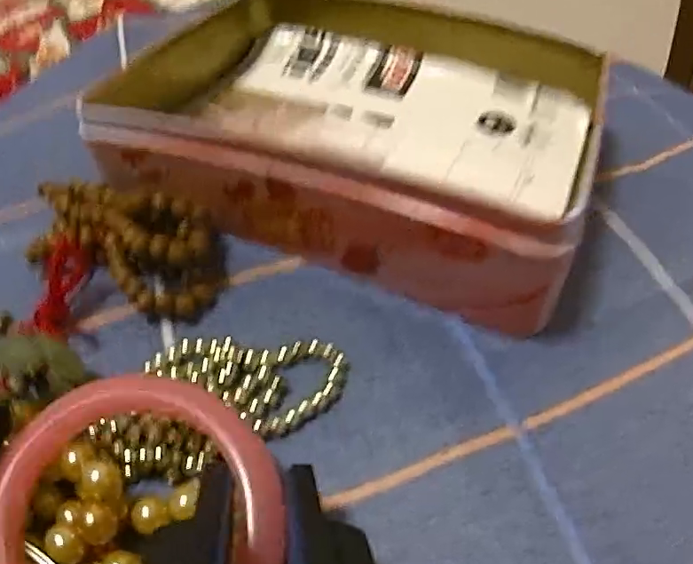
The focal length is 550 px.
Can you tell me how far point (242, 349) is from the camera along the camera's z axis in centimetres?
17.3

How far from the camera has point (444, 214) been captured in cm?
15.9

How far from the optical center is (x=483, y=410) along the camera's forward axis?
157 millimetres

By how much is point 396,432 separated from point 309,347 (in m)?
0.040

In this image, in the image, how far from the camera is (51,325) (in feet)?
0.548

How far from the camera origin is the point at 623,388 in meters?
0.160

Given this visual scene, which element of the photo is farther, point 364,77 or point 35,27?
point 35,27

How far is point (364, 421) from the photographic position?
0.155 metres

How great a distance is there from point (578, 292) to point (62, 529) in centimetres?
18.5

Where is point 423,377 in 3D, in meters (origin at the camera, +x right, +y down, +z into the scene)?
(0.024, 0.029, 0.165)

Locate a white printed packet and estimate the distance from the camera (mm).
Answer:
(409, 121), 259 mm

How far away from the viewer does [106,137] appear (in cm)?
20.1

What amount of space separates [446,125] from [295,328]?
13.6 cm

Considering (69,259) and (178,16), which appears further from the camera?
(178,16)

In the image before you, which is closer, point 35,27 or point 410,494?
point 410,494

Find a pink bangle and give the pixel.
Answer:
(125, 401)

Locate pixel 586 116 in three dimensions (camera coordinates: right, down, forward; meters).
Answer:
(0.126, -0.086, 0.253)

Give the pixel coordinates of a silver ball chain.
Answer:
(258, 378)

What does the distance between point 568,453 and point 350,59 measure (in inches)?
9.22

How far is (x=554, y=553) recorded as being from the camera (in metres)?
0.125
